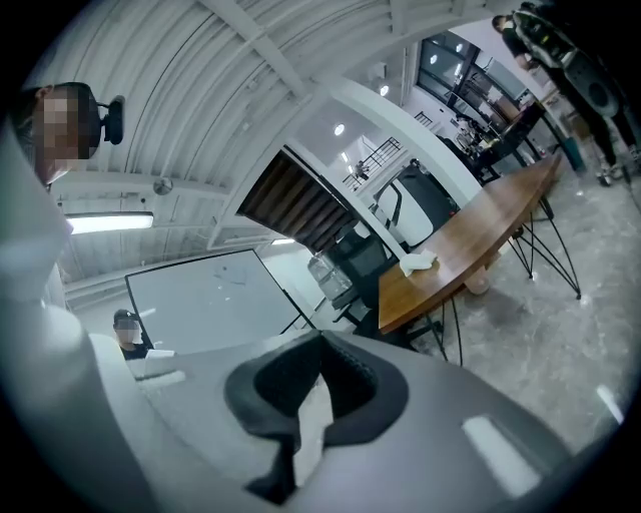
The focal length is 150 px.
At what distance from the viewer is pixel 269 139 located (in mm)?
1557

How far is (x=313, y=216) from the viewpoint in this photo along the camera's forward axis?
3081 millimetres

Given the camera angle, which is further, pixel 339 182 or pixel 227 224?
pixel 227 224

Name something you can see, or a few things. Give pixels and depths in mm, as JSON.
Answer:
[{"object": "big whiteboard", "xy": [205, 296], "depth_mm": 912}]

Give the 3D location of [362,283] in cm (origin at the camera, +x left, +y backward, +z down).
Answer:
(-37.0, -135.1, 25.3)

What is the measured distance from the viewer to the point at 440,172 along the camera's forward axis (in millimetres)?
1104

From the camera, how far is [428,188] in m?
1.449

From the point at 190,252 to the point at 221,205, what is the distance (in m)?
1.191

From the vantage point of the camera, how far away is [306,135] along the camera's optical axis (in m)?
4.647

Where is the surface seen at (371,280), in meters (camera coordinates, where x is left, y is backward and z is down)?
(-0.430, -1.274, 0.214)

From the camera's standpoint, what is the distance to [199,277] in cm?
95.7

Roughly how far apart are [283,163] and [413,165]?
1832 millimetres

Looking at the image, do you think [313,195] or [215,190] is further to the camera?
[313,195]

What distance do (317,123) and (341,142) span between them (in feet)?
5.775

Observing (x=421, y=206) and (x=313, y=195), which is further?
(x=313, y=195)

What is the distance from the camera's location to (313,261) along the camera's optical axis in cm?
272.9

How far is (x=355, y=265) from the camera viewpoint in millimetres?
1370

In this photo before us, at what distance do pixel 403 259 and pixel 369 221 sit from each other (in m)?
0.994
